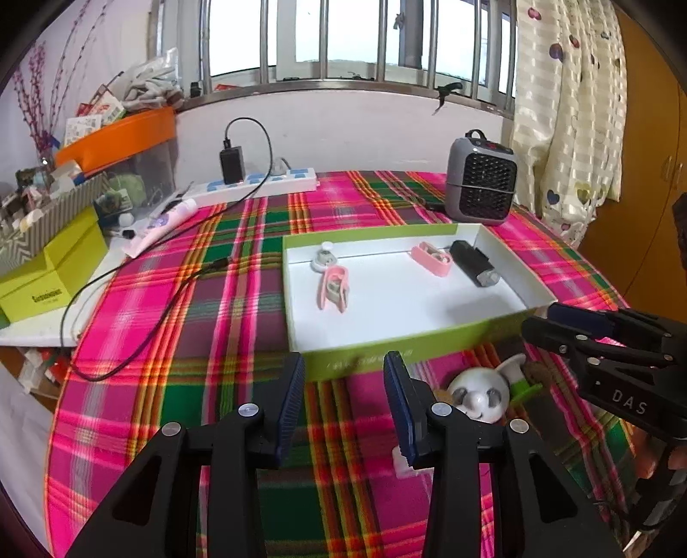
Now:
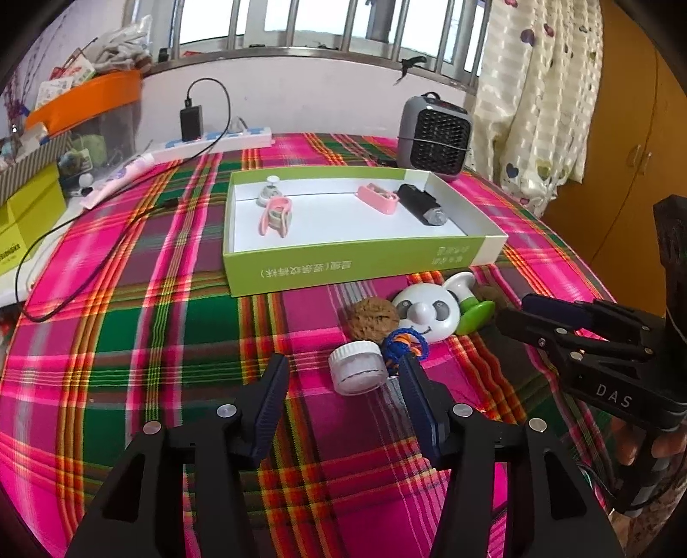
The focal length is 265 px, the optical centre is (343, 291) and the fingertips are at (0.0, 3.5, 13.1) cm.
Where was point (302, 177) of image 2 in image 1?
[355, 239]
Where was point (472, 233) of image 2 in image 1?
[523, 294]
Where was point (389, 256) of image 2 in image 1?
[448, 341]
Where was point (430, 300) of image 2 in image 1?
[484, 388]
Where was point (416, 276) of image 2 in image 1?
[471, 352]
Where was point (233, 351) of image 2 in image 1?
[302, 437]
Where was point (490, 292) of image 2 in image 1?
[539, 372]
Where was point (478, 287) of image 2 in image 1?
[529, 364]
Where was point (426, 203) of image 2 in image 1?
[478, 263]
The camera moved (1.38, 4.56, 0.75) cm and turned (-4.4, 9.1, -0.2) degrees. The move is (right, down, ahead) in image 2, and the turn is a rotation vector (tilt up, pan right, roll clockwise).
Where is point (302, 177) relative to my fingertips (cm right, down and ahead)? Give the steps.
In image 1: (355, 239)
Lens distortion: too large to triangulate
Depth ≈ 26.0 cm
Right of the camera ≈ -4.3 cm
Down from the camera ≈ -12.1 cm
From the fingertips = (right, down, depth) - fingertips = (-4.3, -12.1, 26.0) - (0.0, 3.5, 13.1) = (-4.3, -15.6, 12.9) cm
Would closing now pinch that exact spot? no
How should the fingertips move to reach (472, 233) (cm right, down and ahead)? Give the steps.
In image 1: (523, 294)
Lens distortion: too large to triangulate
Depth ≈ 25.4 cm
Right of the camera ≈ 13.8 cm
Down from the camera ≈ -6.3 cm
From the fingertips = (right, down, depth) - fingertips = (13.8, -6.3, 25.4) - (0.0, 3.5, 13.1) = (13.8, -9.8, 12.3) cm
Would closing now pinch that exact spot? no
